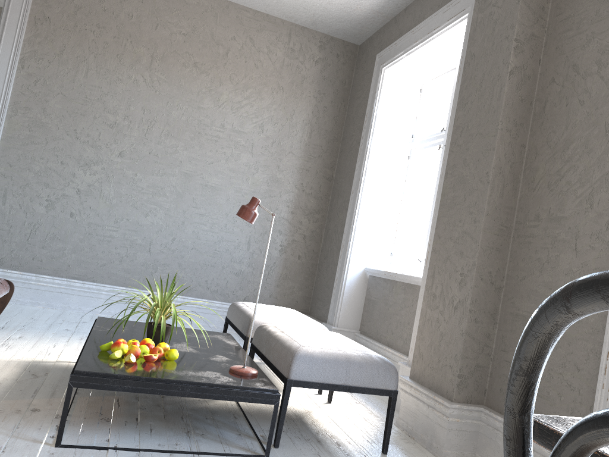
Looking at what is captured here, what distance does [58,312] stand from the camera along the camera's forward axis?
4700mm

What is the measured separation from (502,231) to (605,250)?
0.62 metres

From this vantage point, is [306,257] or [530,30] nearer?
[530,30]

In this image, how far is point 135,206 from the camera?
506cm

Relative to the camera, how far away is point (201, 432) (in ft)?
7.99

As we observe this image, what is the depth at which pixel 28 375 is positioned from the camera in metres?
2.79

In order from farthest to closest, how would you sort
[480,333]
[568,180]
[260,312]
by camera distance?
[260,312] > [480,333] > [568,180]

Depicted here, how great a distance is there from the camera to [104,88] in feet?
16.3

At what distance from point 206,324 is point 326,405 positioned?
232 centimetres

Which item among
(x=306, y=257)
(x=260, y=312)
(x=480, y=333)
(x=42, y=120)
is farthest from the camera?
(x=306, y=257)

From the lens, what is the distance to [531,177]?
2.79m

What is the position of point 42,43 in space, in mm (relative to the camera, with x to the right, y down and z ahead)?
(-2585, -1682, 4783)

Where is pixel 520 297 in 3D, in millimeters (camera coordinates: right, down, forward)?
(987, 352, 2697)

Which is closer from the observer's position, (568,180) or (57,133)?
(568,180)

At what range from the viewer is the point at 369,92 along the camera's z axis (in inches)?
208

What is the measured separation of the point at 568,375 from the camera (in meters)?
2.32

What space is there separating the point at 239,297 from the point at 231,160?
1400 millimetres

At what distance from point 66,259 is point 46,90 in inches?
60.8

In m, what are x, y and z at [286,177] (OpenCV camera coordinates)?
(-0.43, -0.54, 5.56)

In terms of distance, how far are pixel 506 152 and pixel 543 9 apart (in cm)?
84

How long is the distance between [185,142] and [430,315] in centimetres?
323

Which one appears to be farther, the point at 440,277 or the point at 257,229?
the point at 257,229

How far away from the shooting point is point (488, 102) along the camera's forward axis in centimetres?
295
